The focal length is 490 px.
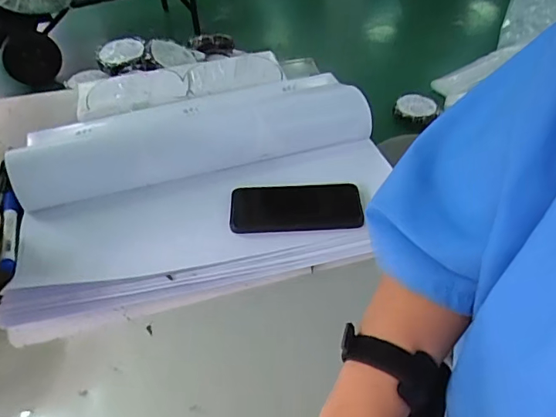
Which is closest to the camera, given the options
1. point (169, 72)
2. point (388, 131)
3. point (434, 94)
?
point (169, 72)

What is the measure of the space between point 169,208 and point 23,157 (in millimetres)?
192

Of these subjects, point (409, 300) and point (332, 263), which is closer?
point (409, 300)

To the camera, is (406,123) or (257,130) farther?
(406,123)

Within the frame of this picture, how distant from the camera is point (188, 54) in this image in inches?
60.42

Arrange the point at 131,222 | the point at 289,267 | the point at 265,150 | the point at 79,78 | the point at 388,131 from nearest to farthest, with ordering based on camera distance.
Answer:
the point at 289,267 < the point at 131,222 < the point at 265,150 < the point at 79,78 < the point at 388,131

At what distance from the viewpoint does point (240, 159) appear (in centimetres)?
69.6

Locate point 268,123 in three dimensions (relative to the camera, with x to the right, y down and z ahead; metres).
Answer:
(-0.014, -0.123, 0.712)

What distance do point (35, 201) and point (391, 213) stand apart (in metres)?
0.486

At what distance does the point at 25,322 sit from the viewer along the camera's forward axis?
0.499 meters

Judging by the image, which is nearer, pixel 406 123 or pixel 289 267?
pixel 289 267

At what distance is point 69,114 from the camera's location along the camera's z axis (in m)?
0.896

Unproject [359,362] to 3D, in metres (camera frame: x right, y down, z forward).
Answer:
(0.059, 0.111, 0.350)

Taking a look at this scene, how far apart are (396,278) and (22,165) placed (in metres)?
0.502

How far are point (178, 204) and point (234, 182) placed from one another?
0.260 feet

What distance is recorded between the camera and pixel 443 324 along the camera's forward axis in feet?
1.160

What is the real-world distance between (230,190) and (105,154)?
0.183 m

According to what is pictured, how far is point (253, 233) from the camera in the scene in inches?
23.49

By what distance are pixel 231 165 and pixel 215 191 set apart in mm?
47

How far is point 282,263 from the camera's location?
1.816 feet

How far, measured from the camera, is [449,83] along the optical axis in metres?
2.152

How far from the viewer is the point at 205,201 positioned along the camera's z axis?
2.147ft

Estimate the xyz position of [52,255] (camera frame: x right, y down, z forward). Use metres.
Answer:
(-0.264, 0.055, 0.582)
